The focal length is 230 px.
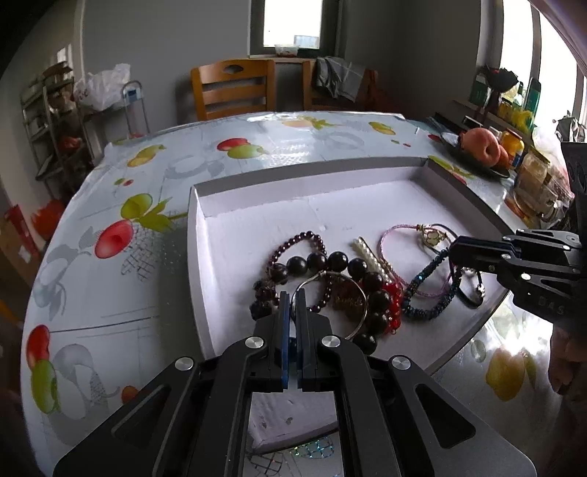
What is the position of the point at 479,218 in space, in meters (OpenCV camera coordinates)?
(0.224, -0.030, 0.204)

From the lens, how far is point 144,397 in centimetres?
4.6

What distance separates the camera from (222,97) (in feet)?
2.927

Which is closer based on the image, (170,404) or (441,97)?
(170,404)

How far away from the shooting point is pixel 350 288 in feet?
0.473

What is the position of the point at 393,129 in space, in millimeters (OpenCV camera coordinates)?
(235, -268, 451)

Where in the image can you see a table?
(109, 205)

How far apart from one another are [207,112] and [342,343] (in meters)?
1.172

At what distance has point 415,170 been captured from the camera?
0.264m

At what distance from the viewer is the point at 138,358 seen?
0.358 ft

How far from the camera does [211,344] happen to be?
94mm

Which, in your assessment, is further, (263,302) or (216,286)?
(216,286)

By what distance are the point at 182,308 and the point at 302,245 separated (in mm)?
105

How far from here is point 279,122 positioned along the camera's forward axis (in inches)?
16.45

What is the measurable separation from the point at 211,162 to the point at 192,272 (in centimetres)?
21.9

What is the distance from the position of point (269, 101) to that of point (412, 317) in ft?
3.895

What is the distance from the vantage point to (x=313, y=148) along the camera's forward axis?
327 millimetres
